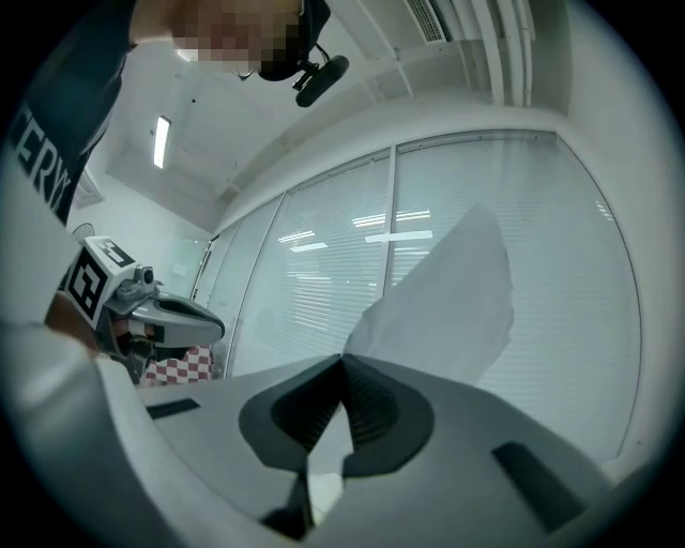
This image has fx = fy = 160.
Operator: Estimate the distance from the camera to the spot at column 394, row 287. Give it in millimeters. Leave out the unit.
Robot: 605
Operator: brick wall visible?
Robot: Nope
Operator: Any sheet in view?
Robot: Yep
Operator: whats closer to the camera the spot at column 229, row 163 or the spot at column 435, row 182
Robot: spot at column 435, row 182
